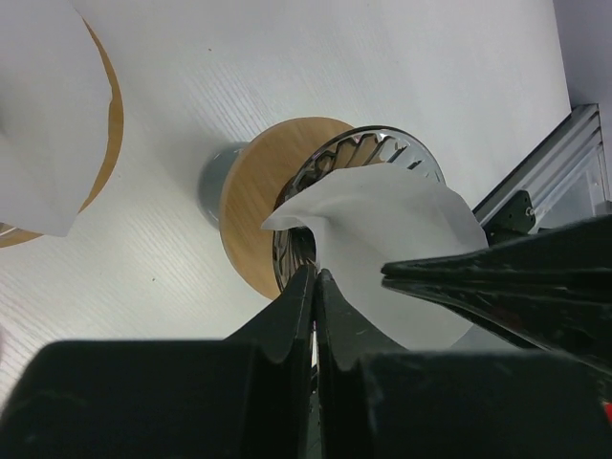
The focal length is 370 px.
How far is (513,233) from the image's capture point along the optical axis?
1.720ft

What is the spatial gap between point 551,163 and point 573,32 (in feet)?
0.643

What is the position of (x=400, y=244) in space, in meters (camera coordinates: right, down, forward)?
(0.042, 0.007, 0.175)

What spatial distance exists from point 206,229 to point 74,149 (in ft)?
0.784

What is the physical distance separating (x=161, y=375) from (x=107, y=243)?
317 mm

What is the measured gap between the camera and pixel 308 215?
162mm

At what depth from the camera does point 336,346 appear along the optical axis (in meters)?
0.074

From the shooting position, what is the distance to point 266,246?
22.1 cm

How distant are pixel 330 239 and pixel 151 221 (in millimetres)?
211

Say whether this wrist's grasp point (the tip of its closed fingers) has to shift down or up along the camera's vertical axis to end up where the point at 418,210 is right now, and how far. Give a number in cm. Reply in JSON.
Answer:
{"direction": "up", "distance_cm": 2.8}

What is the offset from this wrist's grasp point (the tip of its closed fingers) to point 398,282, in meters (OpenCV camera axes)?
(0.036, 0.003, 0.009)

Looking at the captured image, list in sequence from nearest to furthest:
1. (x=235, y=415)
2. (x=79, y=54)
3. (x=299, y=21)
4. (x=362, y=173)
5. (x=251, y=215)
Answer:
(x=235, y=415) < (x=79, y=54) < (x=362, y=173) < (x=251, y=215) < (x=299, y=21)

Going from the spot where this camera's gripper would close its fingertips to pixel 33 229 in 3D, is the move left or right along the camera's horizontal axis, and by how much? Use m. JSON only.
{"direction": "left", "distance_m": 0.079}

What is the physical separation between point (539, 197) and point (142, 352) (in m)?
0.673

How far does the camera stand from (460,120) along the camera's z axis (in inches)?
18.67

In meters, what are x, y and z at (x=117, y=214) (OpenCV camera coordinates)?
(-0.160, -0.013, 0.307)

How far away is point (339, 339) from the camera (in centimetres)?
7.9

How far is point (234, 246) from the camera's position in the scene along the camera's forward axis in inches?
8.39

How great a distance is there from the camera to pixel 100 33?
0.897ft

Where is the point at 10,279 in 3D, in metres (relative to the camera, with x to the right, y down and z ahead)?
(-0.228, 0.038, 0.280)

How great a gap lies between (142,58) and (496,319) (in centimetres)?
30.3

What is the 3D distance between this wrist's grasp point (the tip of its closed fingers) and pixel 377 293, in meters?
0.045

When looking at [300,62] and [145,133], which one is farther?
[300,62]

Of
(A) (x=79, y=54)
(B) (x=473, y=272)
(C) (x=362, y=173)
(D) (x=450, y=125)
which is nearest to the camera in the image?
(A) (x=79, y=54)

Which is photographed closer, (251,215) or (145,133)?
(251,215)

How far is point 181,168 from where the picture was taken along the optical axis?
1.060ft

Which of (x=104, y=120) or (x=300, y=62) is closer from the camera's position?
(x=104, y=120)
